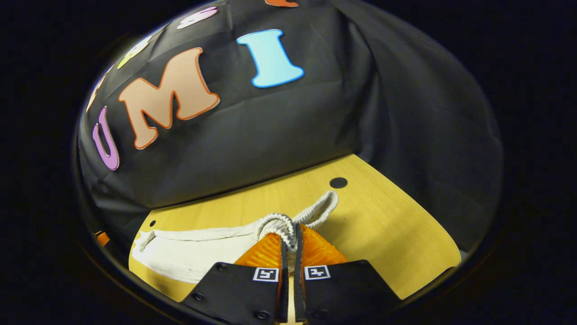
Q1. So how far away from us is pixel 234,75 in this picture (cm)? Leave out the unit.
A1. 28.7

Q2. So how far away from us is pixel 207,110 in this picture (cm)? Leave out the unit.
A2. 30.9

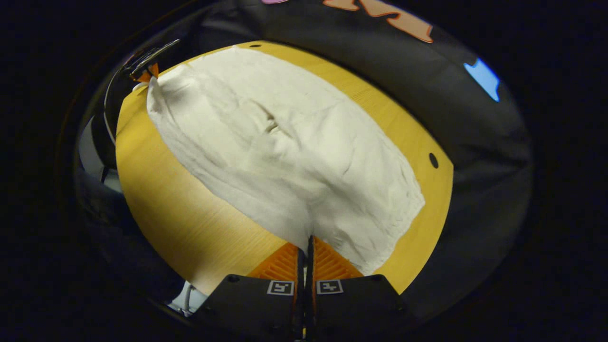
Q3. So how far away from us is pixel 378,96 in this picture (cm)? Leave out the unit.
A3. 33.2

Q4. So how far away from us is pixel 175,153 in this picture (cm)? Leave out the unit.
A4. 16.9

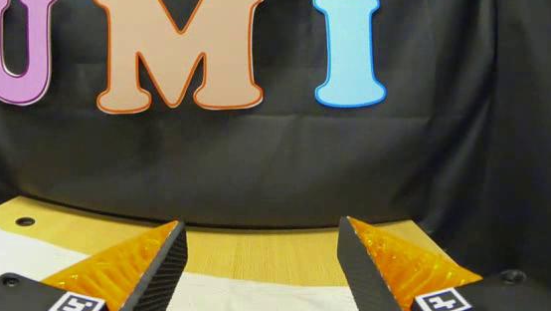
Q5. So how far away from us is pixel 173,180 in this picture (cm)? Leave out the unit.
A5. 63.4

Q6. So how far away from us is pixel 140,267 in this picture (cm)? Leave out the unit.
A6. 10.8

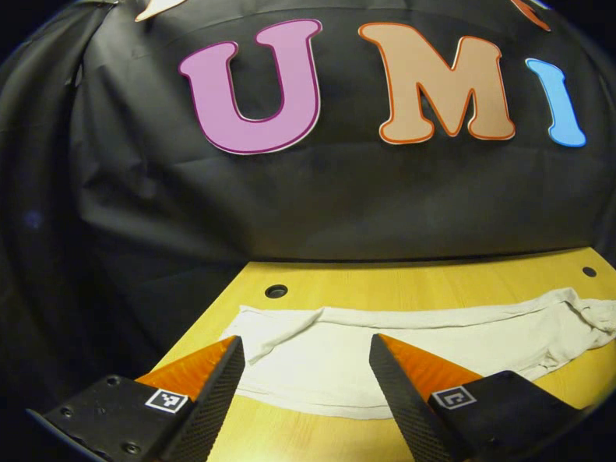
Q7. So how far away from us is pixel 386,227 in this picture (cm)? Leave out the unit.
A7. 54.6

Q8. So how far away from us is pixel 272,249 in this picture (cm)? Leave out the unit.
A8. 63.4

